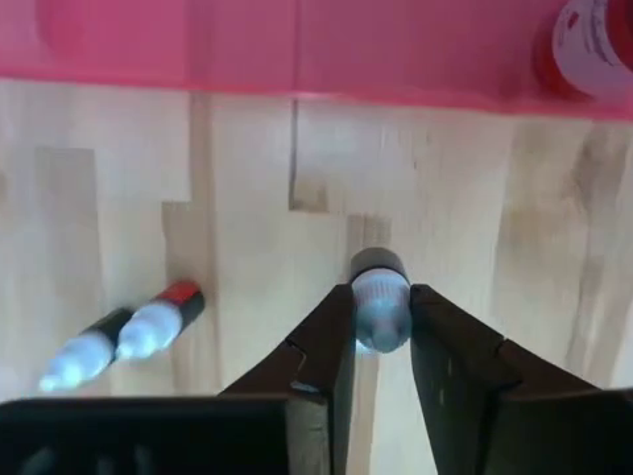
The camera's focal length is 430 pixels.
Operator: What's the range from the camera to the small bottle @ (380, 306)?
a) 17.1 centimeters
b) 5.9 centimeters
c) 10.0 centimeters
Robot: c) 10.0 centimeters
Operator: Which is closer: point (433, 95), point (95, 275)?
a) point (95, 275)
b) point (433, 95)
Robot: b) point (433, 95)
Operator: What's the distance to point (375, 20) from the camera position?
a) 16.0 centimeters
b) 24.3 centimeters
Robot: a) 16.0 centimeters
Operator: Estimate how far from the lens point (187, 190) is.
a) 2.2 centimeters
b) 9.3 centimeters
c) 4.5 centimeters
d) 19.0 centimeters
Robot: d) 19.0 centimeters
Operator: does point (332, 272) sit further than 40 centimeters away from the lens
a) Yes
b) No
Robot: b) No
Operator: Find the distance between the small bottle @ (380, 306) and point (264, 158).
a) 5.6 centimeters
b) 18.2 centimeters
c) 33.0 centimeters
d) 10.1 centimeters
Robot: d) 10.1 centimeters
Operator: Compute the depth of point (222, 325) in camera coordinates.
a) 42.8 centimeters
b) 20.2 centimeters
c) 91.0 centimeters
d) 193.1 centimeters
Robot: b) 20.2 centimeters
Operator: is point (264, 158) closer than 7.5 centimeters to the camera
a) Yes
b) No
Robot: b) No
